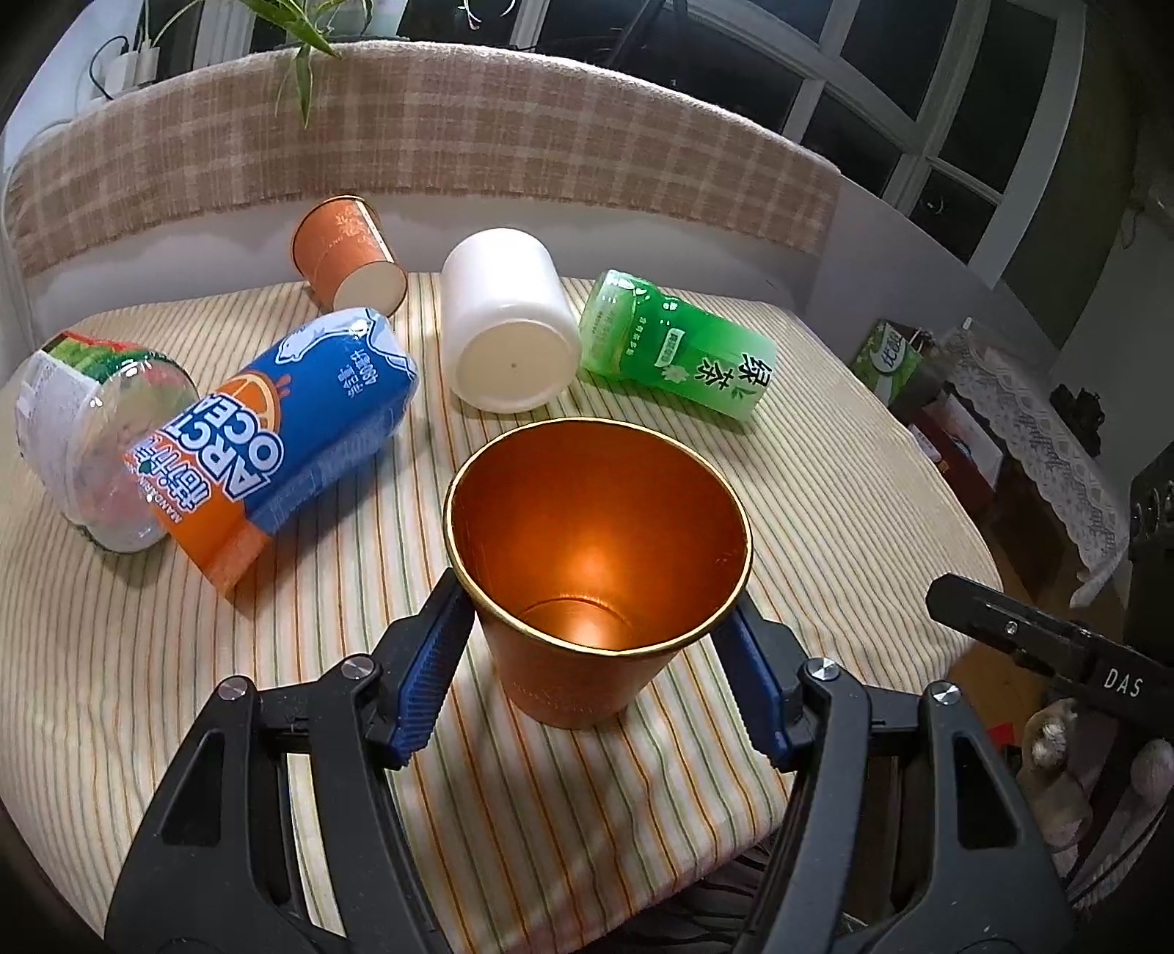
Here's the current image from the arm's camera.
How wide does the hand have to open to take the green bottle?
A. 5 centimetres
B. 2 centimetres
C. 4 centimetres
A
